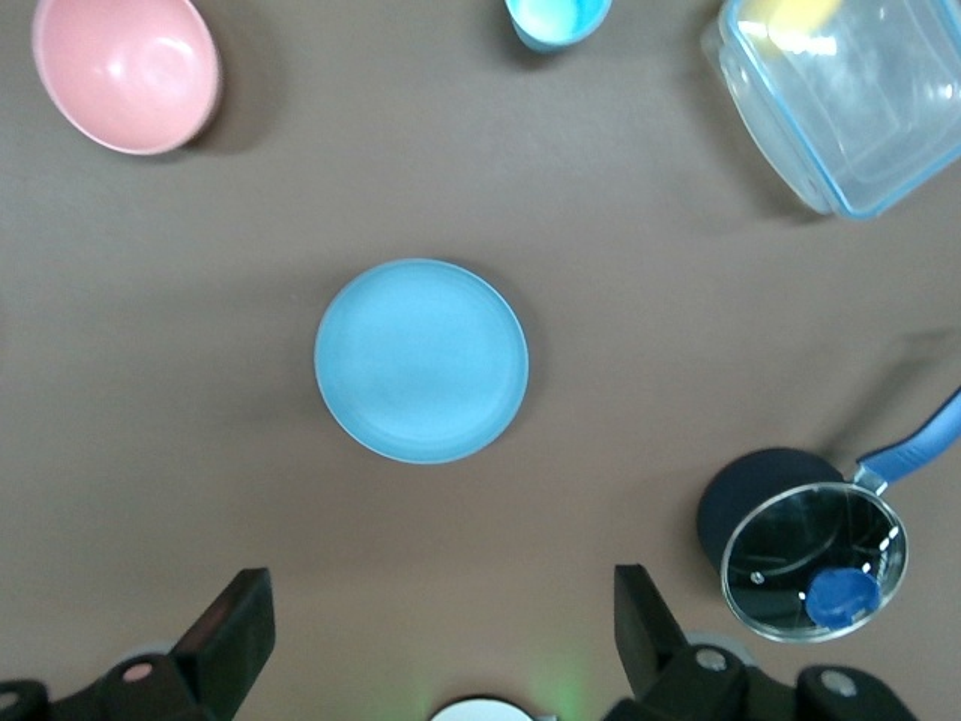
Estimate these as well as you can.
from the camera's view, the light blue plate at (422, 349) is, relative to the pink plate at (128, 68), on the right.
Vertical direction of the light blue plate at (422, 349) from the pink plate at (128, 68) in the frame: down
